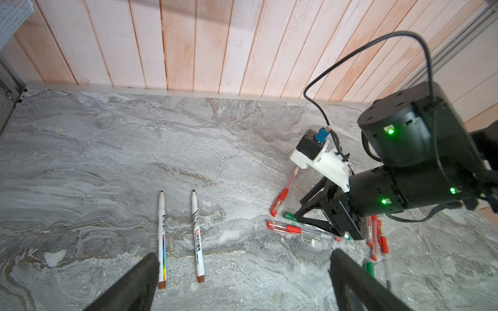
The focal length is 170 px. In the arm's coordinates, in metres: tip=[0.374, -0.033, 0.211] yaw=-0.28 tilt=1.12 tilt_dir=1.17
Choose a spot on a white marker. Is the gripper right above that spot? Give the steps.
White marker: pixel (199, 260)
Where the gripper would land: (208, 286)
Gap right in the image ≈ -0.017 m
Gap up in the image ≈ 0.028 m
Image right, in the arm's axes = (cos(yaw), sin(yaw)) = (cos(-0.28), sin(-0.28)) = (0.961, -0.276)
Image up, in the arm's axes = (-sin(yaw), cos(yaw)) = (0.276, 0.961)
Move = gap right × image right + gap up × image up = -0.017 × (0.961, -0.276) + 0.028 × (0.276, 0.961) = (-0.009, 0.032) m
Goal = tip + move = (0.374, -0.033) + (-0.009, 0.032) = (0.365, -0.001) m
Distance to move = √((-0.009)² + 0.032²) = 0.033 m
Lined up (within 0.02 m)? 0.033 ≥ 0.02, so no
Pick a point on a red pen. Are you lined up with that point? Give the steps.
Red pen: pixel (281, 199)
Where the gripper would land: (208, 286)
Gap right in the image ≈ 0.126 m
Gap up in the image ≈ 0.133 m
Image right, in the arm's axes = (cos(yaw), sin(yaw)) = (cos(-0.28), sin(-0.28)) = (0.961, -0.276)
Image up, in the arm's axes = (-sin(yaw), cos(yaw)) = (0.276, 0.961)
Move = gap right × image right + gap up × image up = 0.126 × (0.961, -0.276) + 0.133 × (0.276, 0.961) = (0.158, 0.093) m
Goal = tip + move = (0.374, -0.033) + (0.158, 0.093) = (0.532, 0.060) m
Distance to move = √(0.158² + 0.093²) = 0.183 m
Lined up (within 0.02 m)? 0.183 ≥ 0.02, so no
